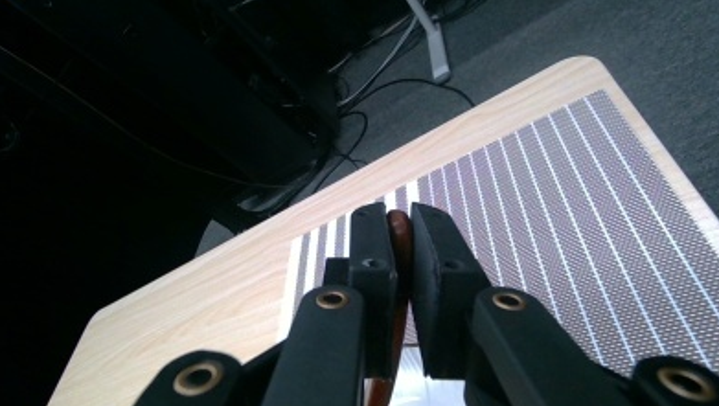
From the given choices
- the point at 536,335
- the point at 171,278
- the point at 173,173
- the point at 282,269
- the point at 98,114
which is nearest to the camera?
the point at 536,335

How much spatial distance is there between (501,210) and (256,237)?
0.962 feet

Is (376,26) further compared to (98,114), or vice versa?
(376,26)

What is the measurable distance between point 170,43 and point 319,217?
119.5 centimetres

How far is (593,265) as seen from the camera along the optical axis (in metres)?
0.22

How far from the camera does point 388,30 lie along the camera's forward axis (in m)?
2.11

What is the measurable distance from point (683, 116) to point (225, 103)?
4.456ft

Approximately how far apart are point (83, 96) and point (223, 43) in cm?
52.2

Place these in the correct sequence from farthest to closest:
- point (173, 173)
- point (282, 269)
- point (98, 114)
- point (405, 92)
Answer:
point (405, 92)
point (173, 173)
point (98, 114)
point (282, 269)

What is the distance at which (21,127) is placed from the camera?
1201 mm

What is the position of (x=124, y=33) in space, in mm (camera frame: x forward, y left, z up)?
(1241, 738, 531)

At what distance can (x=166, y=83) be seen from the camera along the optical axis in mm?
1354

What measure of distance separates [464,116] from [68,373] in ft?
2.22

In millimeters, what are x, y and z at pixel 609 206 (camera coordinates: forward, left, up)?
(232, -145, -2)

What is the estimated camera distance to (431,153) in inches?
14.09

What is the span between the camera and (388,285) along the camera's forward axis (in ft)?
0.25

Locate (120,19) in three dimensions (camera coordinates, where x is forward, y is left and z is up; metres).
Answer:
(1.221, 0.738, 0.568)

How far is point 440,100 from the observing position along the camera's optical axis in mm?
1505

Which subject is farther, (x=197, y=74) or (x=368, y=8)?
(x=368, y=8)

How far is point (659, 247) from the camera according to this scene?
205 millimetres

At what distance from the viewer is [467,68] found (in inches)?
59.43

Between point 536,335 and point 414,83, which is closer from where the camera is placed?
point 536,335

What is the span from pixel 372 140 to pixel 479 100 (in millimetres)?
455
